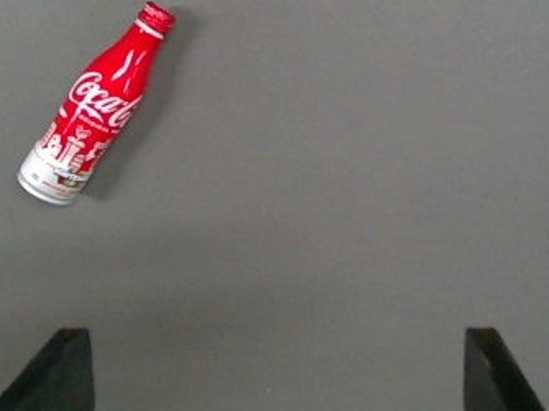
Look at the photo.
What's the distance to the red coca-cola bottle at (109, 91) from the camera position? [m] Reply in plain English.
Somewhere near 0.518m.
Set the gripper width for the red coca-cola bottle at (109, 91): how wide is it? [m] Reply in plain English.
Around 0.054m across.
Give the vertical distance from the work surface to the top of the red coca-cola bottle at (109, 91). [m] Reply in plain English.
Its top is 0.043m up.
